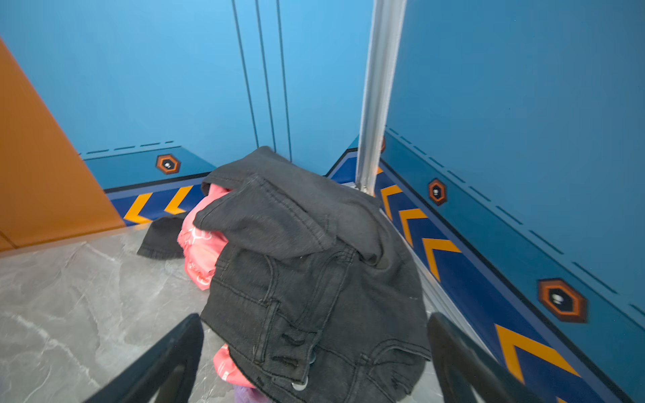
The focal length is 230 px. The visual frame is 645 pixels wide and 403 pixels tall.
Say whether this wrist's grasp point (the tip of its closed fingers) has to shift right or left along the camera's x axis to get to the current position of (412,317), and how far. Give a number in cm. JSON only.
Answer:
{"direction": "right", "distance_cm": 12.8}

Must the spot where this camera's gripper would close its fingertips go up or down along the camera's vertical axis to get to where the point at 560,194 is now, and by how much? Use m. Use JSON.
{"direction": "up", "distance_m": 0.051}

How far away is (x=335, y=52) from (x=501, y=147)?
1.091ft

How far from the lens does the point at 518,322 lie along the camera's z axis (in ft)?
0.980

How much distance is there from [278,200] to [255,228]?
0.178ft

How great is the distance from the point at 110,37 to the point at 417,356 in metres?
0.605

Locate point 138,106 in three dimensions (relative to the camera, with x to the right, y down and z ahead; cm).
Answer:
(-31.6, -14.9, 40.5)

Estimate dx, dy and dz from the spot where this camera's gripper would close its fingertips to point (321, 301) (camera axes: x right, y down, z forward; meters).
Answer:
(0.009, 0.077, 0.196)

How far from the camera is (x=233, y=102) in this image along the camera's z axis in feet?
1.471

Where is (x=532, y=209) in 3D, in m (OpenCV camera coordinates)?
(0.251, 0.016, 0.261)

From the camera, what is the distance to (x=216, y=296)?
30.4 cm

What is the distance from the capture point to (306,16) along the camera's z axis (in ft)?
1.333

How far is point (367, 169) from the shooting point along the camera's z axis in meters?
0.596

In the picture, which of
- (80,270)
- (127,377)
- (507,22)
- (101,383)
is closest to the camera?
(127,377)

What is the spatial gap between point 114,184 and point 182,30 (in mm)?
318

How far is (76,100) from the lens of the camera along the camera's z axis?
1.231 feet

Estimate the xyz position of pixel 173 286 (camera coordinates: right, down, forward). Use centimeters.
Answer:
(-24.0, 14.5, 38.2)

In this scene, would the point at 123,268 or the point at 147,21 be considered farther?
the point at 123,268

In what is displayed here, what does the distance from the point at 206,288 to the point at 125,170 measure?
0.293 metres

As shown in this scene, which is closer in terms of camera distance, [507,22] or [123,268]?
[507,22]

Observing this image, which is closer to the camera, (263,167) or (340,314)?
(340,314)

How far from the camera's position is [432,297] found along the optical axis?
410mm

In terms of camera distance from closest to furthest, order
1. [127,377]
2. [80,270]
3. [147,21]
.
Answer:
1. [127,377]
2. [147,21]
3. [80,270]

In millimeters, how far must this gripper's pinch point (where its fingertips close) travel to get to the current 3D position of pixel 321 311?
206

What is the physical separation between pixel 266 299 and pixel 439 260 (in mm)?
328

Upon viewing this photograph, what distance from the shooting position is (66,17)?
0.323 m

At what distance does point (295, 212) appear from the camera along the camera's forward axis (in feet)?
1.104
